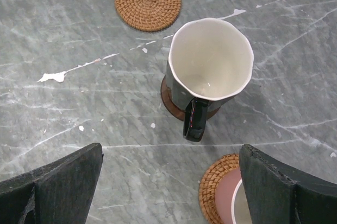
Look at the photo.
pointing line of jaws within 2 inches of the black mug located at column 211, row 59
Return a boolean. False
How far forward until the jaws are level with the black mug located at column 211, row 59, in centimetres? 15.9 centimetres.
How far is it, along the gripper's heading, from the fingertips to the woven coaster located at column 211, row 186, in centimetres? 5.2 centimetres in the pointing direction.
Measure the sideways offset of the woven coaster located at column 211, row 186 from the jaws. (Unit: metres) Around 0.048 metres right.
